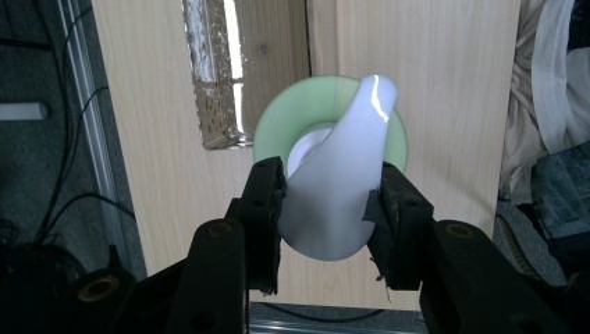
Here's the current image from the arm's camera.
How much farther off is the spot at pixel (41, 96) than the spot at pixel (459, 42)? Report lengths in inches. Just the number.
=> 32.4
Which one is more distant from the lens: the spot at pixel (160, 113) or the spot at pixel (74, 191)?
=> spot at pixel (74, 191)
I need the actual distance from the spot at pixel (459, 42) to the spot at pixel (536, 48), not the on-screen one. Report lengths in inches. Just the number.
=> 4.5
Compute the depth of the spot at pixel (109, 103) in camera coordinates. Report lengths in inches. Just the number.
=> 46.7
Determine whether the spot at pixel (536, 48) is positioned at a distance of less than 10 inches from the camera. Yes or no?
=> no
distance camera the spot at pixel (241, 187)
Report lengths in inches. Just the number.
=> 19.8
Distance between the spot at pixel (241, 187) and the spot at pixel (74, 191) please
Report lengths in inches. Just the number.
=> 47.2
